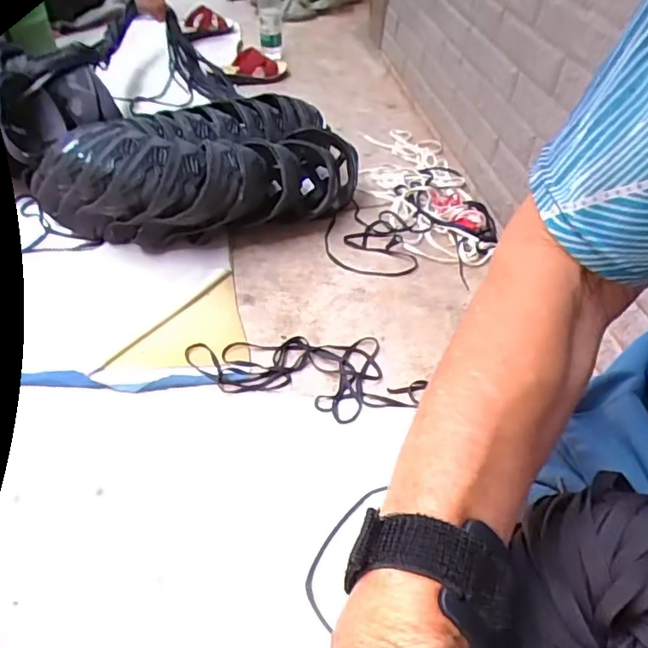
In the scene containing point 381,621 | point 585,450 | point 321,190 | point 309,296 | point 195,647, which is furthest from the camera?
point 321,190

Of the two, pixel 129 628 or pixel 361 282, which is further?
pixel 361 282

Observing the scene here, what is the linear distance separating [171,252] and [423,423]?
0.915 meters

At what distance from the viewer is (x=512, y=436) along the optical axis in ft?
0.723

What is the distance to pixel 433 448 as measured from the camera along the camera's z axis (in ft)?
0.719

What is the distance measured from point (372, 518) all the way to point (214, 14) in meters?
2.248

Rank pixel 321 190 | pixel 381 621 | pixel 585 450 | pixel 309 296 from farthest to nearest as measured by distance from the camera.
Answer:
pixel 321 190 → pixel 309 296 → pixel 585 450 → pixel 381 621

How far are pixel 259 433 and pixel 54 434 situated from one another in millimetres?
272

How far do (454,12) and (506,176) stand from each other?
1.772ft

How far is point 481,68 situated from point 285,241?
593 mm

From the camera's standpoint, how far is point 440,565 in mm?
184

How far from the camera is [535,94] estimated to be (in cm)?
102.3

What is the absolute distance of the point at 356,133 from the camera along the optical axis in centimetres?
150.0

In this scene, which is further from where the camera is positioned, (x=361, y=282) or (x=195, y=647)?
(x=361, y=282)

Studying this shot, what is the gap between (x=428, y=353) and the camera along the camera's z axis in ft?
3.011

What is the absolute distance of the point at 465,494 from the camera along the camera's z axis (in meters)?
0.202

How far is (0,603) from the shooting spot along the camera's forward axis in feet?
1.973

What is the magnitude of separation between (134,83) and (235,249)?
0.814 metres

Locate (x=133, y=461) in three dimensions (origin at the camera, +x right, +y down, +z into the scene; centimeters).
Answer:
(-24.8, 17.9, 74.1)

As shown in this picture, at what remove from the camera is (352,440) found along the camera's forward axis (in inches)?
30.87

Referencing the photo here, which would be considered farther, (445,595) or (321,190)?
(321,190)

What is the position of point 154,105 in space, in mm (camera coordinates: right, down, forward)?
(-465, -601, 1565)

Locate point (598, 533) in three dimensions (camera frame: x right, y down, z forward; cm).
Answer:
(11.7, 8.9, 24.2)
